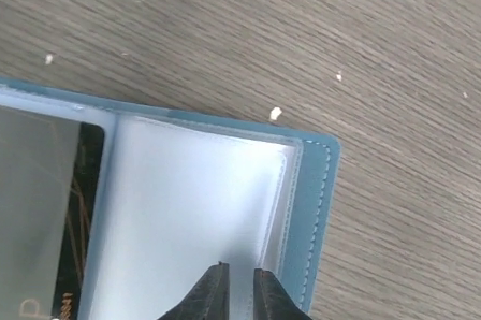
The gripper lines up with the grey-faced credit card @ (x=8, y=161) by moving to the left.
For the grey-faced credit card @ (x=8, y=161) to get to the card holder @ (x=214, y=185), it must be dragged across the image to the right.
